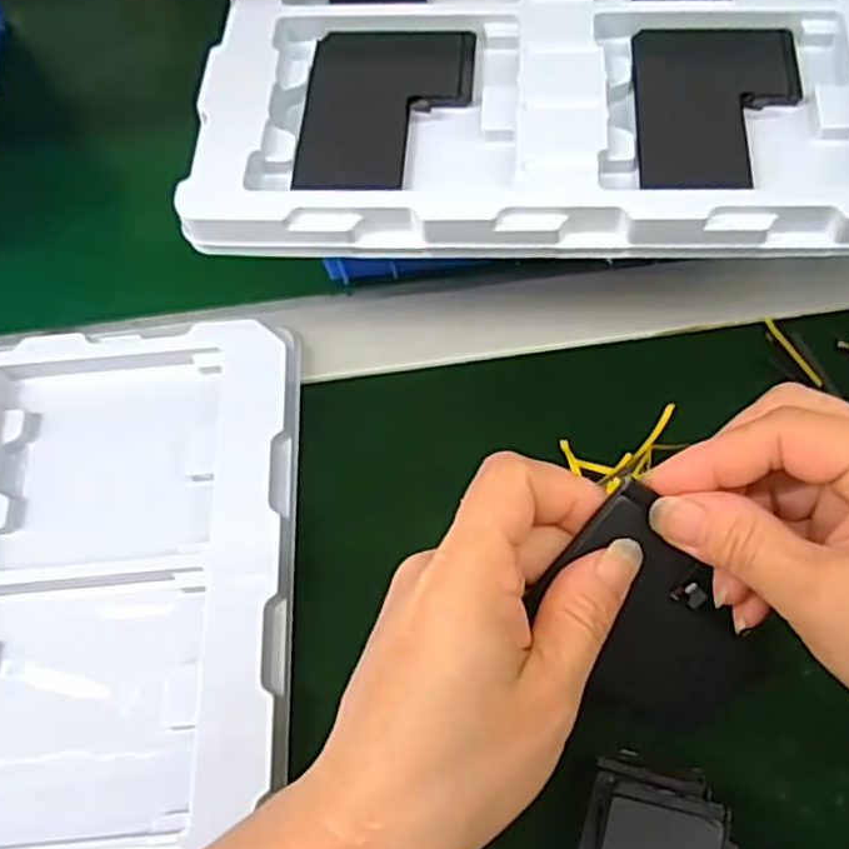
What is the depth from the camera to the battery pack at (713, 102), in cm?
29.7
